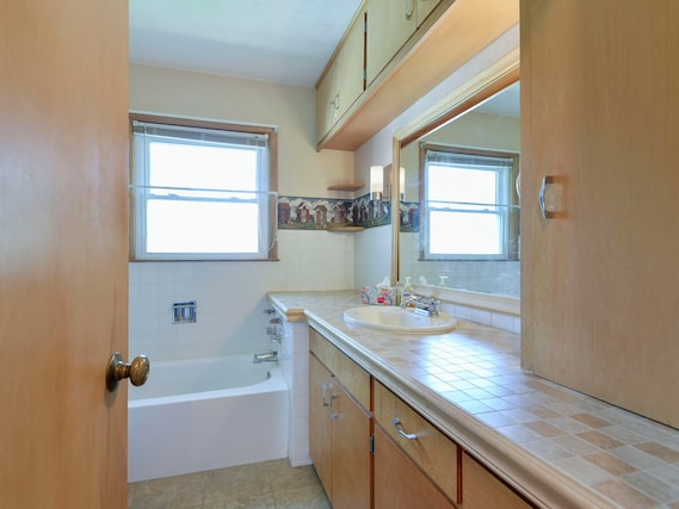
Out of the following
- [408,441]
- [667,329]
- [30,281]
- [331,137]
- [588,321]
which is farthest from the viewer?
[331,137]

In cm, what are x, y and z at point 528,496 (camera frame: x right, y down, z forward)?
(26, 34, 49)

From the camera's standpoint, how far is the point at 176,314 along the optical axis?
2287mm

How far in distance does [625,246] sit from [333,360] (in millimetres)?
1005

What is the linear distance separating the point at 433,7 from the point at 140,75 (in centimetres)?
198

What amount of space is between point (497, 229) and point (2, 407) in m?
1.40

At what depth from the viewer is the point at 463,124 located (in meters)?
1.47

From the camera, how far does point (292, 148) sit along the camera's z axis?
254 centimetres

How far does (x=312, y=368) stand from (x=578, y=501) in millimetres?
1418

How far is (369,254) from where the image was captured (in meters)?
2.40

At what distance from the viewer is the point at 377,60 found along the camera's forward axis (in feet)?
5.04

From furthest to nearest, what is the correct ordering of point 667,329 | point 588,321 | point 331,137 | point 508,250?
point 331,137 > point 508,250 > point 588,321 > point 667,329

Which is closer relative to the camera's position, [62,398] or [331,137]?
[62,398]

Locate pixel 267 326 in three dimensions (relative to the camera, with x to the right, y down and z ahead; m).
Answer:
(-0.52, 0.52, 2.46)

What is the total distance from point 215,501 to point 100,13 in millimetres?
1856

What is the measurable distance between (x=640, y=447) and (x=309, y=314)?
4.22ft

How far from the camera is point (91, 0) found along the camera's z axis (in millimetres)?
526

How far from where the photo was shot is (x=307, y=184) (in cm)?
257

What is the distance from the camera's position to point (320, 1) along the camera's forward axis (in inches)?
66.4

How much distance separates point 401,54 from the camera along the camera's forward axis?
134 cm

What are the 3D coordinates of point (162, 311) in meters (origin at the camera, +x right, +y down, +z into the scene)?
(-1.19, 0.39, 2.26)

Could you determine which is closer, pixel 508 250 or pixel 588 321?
pixel 588 321

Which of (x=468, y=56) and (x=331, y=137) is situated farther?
(x=331, y=137)
